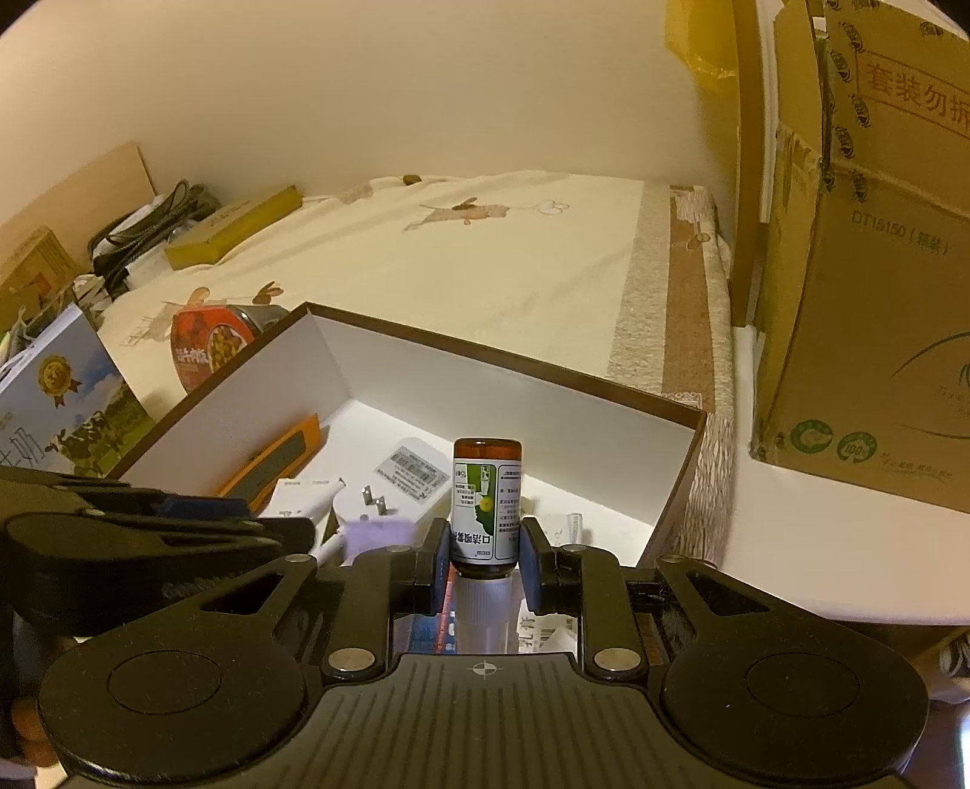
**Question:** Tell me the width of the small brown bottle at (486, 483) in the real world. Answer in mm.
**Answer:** 20

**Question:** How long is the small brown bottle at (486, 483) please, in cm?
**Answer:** 4.2

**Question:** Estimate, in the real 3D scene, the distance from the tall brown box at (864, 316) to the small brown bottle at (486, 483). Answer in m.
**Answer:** 0.299

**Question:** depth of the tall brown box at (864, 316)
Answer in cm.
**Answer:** 22.9

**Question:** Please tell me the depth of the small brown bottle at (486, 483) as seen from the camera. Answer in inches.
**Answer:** 5.2

